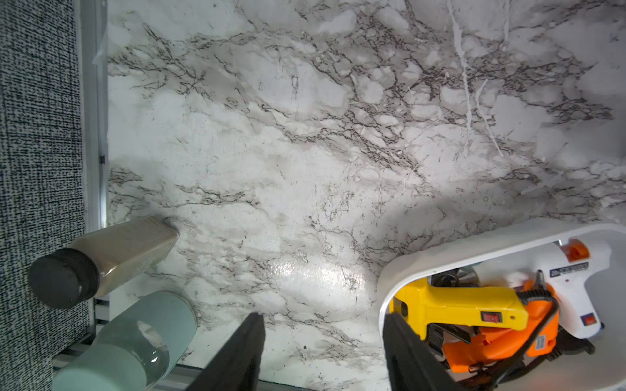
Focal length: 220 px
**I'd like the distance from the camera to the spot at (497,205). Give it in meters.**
0.245 meters

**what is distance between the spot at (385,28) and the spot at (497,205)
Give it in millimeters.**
215 millimeters

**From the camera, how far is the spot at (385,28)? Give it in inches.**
8.7 inches

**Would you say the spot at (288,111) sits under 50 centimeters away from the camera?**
yes

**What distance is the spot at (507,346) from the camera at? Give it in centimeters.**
21.2 centimeters

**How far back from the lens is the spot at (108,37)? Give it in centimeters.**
23.1 centimeters

